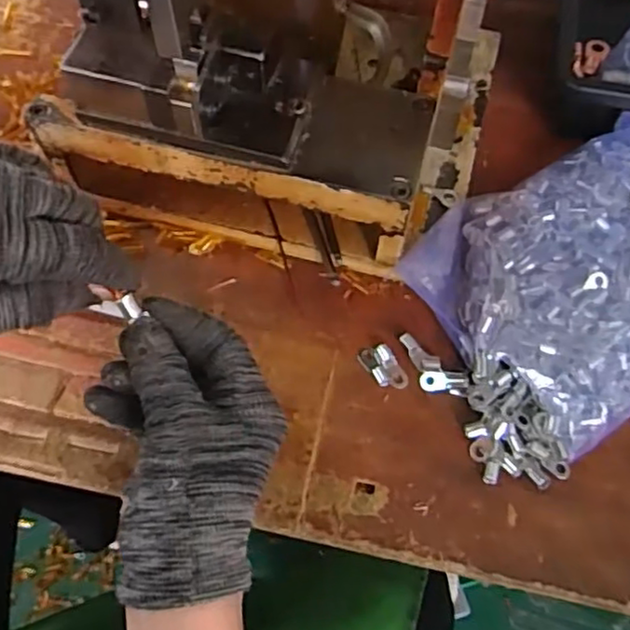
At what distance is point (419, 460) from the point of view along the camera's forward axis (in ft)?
1.257

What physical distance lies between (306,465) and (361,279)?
5.22 inches

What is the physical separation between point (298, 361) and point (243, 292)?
2.44 inches

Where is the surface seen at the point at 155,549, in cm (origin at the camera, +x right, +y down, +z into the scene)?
(-6.4, 9.4, 26.3)

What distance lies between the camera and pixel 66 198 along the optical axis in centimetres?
26.8

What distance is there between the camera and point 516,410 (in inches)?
15.28

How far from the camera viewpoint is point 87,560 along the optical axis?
1015mm

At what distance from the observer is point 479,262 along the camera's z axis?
1.350ft

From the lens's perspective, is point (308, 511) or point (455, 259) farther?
point (455, 259)

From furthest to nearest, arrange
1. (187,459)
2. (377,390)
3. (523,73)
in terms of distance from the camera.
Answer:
(523,73), (377,390), (187,459)

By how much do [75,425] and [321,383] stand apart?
151mm

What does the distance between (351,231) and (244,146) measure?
98 millimetres

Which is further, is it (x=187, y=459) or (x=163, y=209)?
(x=163, y=209)

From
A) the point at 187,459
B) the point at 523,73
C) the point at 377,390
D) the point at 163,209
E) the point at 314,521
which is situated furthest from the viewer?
the point at 523,73

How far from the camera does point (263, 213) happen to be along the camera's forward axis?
0.448 m

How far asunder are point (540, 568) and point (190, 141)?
1.015 feet

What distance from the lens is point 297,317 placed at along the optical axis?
0.429 m

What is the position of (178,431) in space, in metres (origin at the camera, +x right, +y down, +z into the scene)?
(-0.055, 0.047, 0.266)

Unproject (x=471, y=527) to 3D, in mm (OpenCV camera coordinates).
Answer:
(88, 120, 367)

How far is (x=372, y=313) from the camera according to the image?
16.92 inches

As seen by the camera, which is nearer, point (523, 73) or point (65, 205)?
point (65, 205)

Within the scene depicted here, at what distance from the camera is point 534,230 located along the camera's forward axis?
16.08 inches

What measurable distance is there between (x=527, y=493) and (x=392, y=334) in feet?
0.407
